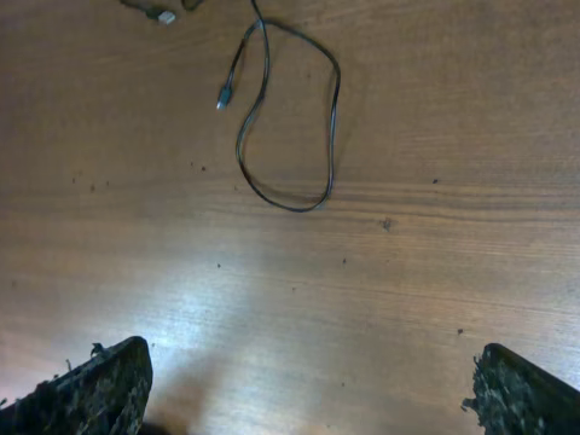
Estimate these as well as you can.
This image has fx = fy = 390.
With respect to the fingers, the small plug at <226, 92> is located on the left.
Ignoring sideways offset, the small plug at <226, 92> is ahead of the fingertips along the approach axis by 34 cm.
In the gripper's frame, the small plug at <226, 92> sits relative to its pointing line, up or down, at 2 cm up.
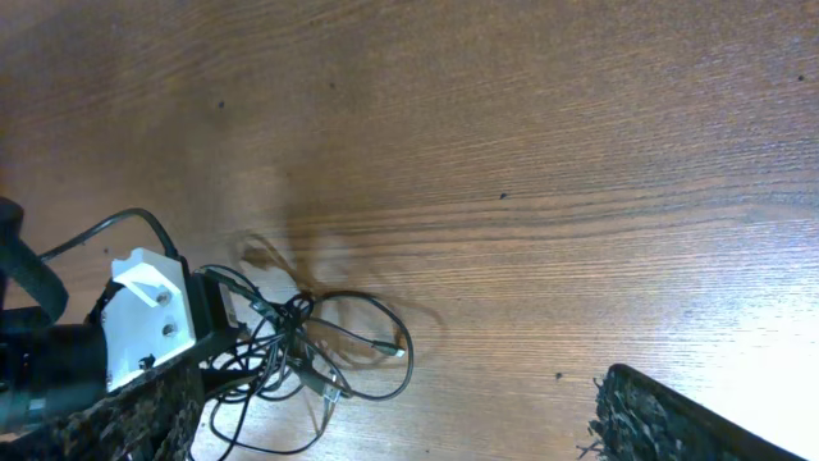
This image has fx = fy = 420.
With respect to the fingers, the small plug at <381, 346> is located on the left.
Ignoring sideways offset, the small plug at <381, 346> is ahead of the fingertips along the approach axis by 20 cm.
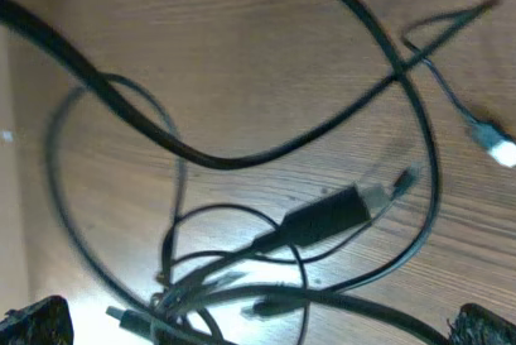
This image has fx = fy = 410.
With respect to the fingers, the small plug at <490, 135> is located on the right.
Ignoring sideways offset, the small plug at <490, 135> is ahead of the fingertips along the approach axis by 16 cm.
